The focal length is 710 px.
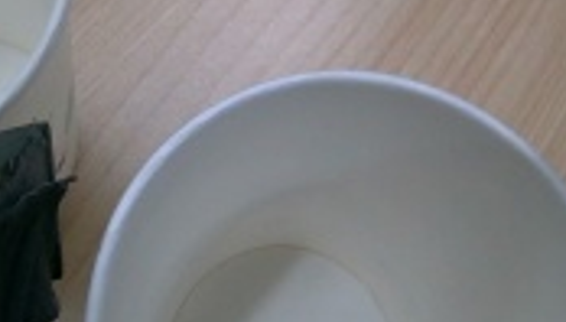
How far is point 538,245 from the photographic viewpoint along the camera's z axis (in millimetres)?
102

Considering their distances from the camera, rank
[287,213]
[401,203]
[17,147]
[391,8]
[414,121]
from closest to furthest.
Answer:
[17,147], [414,121], [401,203], [287,213], [391,8]

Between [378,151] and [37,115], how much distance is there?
0.176 feet

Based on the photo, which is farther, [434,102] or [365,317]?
[365,317]

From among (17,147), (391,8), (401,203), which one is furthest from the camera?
(391,8)

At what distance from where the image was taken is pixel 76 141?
0.538 ft

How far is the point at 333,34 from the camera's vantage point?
0.192 meters

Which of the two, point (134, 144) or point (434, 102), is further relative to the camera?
point (134, 144)

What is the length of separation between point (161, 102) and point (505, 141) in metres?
0.102

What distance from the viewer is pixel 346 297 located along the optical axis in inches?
6.64

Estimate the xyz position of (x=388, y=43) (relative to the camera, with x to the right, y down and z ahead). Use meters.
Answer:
(0.029, -0.032, 0.194)

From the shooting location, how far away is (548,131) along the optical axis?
0.191m

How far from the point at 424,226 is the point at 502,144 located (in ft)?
0.108

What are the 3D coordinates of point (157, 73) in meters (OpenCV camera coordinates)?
(-0.033, -0.023, 0.182)

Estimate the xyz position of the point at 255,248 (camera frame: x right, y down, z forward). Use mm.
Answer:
(-7, 21, 169)

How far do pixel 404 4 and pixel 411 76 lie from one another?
22 mm

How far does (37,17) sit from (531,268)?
112mm

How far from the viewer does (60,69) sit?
10.0 centimetres

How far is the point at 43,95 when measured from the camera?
0.319ft

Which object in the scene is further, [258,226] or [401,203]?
[258,226]

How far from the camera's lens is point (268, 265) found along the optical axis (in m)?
0.169

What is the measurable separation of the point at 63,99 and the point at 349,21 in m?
0.102

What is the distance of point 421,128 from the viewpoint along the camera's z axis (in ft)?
0.346
